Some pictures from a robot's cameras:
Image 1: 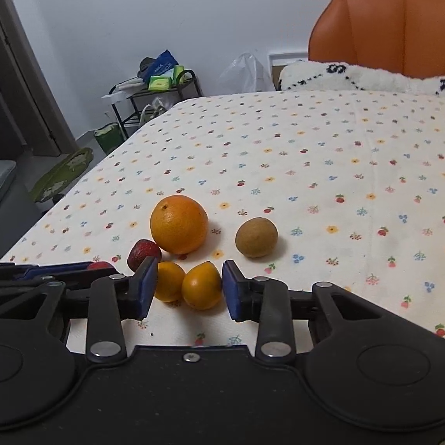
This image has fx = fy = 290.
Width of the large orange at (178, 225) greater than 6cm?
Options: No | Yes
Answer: No
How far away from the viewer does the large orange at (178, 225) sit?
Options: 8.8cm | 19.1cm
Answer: 19.1cm
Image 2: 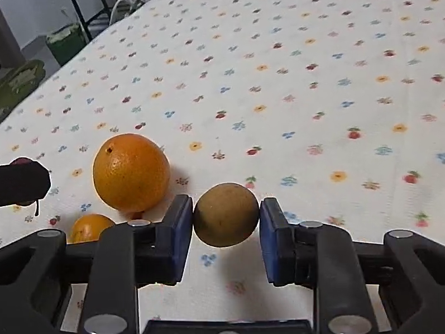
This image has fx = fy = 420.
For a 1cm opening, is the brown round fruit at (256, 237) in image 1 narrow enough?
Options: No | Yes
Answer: No
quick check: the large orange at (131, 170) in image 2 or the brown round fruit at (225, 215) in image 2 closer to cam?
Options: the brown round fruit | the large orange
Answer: the brown round fruit
